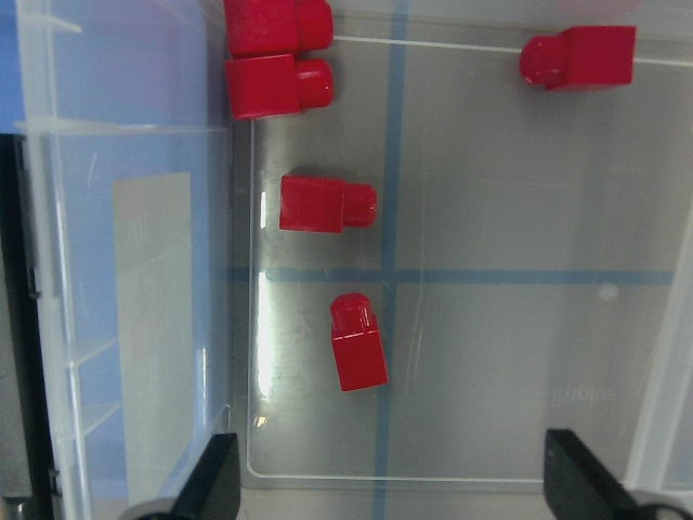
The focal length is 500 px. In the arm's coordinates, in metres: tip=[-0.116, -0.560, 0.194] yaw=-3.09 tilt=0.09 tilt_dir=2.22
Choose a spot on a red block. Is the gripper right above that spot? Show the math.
Red block: pixel (357, 346)
Going straight down, the gripper lands at: (358, 306)
Error right in the image ≈ -0.002 m
Error up in the image ≈ -0.022 m
Image right, in the arm's axes = (cos(yaw), sin(yaw)) = (cos(-3.09), sin(-3.09)) = (-0.999, -0.052)
Image up, in the arm's axes = (-sin(yaw), cos(yaw)) = (0.052, -0.999)
Move = error right × image right + error up × image up = -0.002 × (-0.999, -0.052) + (-0.022) × (0.052, -0.999) = (0.001, 0.022) m
Goal = tip + move = (-0.116, -0.560) + (0.001, 0.022) = (-0.115, -0.538) m
Length of the move = √(0.001² + 0.022²) = 0.022 m
Lined up (within 0.02 m)? 0.022 ≥ 0.02, so no
